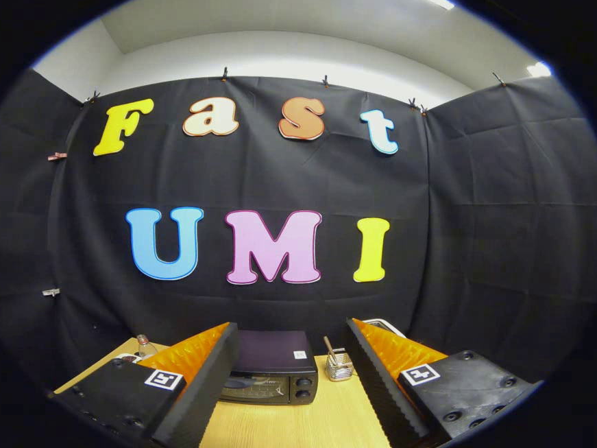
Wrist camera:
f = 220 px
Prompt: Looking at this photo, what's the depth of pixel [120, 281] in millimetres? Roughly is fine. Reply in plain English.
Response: It's 678 mm away.

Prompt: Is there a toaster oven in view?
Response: Yes

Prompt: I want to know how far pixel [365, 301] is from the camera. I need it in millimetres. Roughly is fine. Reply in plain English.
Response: 893 mm, roughly.

